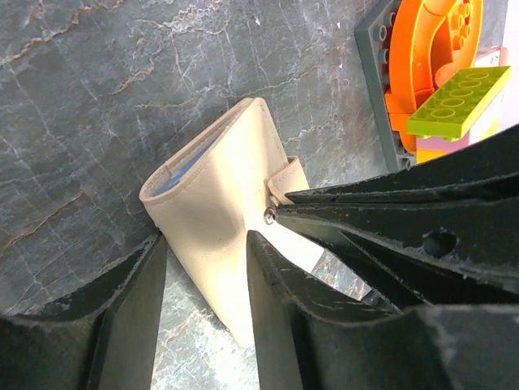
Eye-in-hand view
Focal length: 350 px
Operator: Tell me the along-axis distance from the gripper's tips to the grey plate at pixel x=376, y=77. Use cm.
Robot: ~13 cm
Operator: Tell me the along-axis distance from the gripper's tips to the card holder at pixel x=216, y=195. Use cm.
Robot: ~1 cm
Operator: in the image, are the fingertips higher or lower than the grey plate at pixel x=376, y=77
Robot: lower
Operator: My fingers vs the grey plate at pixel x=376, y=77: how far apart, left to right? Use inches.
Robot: right 5 in
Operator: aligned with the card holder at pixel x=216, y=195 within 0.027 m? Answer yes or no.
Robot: yes
